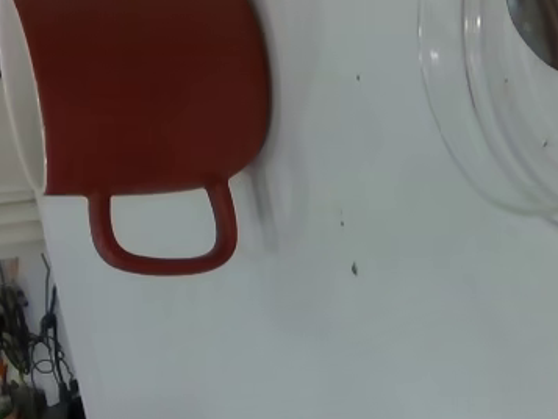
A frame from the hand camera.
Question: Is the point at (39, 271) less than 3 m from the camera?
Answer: Yes

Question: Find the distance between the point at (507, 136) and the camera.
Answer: 0.239 m

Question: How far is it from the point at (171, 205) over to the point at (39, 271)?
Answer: 1.116 m

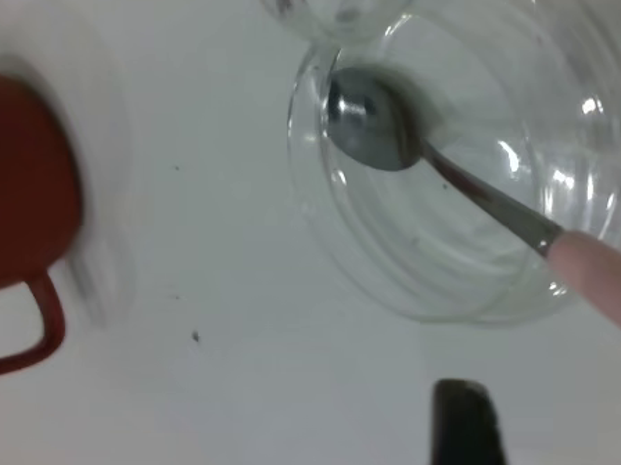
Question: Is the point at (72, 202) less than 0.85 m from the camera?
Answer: Yes

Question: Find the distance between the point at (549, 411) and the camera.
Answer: 0.209 m

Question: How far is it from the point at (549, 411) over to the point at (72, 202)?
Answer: 0.215 m

